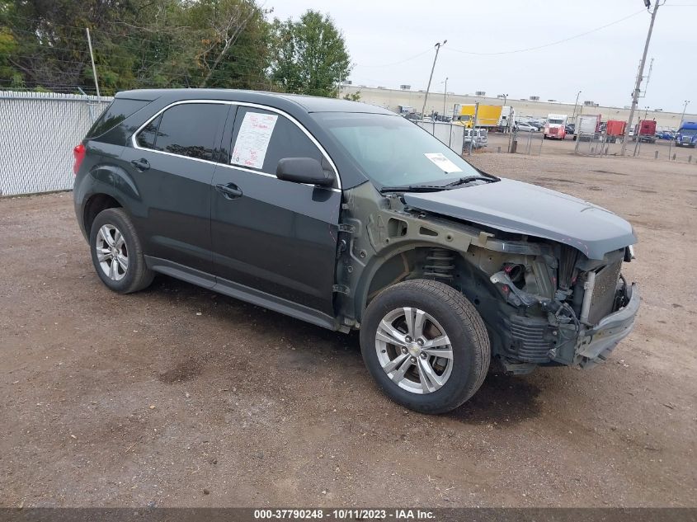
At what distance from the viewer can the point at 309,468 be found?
10.3ft

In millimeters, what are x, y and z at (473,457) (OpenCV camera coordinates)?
(706, 1114, 3303)

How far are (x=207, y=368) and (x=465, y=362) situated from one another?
188cm

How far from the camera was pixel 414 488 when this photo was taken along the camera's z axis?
300 centimetres

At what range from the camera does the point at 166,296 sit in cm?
557

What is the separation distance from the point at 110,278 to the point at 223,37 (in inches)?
841

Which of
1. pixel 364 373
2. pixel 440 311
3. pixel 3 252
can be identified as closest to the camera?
pixel 440 311

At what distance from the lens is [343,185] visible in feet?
12.9

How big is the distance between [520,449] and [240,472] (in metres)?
1.61

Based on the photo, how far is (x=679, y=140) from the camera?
57.2 metres

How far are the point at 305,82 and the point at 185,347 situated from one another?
1288 inches

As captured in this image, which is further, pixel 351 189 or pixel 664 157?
pixel 664 157

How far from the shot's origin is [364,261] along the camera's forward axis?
392cm

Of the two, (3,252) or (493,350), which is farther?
(3,252)

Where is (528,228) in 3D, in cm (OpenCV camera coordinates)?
(103, -19, 335)

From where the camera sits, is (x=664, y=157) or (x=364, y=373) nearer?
(x=364, y=373)

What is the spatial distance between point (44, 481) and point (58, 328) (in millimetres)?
2098

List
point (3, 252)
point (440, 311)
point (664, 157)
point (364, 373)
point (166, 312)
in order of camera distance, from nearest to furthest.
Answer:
point (440, 311), point (364, 373), point (166, 312), point (3, 252), point (664, 157)

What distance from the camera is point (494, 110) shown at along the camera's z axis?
163ft

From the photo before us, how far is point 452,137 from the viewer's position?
22562mm

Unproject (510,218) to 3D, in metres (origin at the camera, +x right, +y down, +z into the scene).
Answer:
(0.95, -0.25, 3.43)

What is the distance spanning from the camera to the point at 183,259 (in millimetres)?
4902

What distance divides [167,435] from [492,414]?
203 centimetres
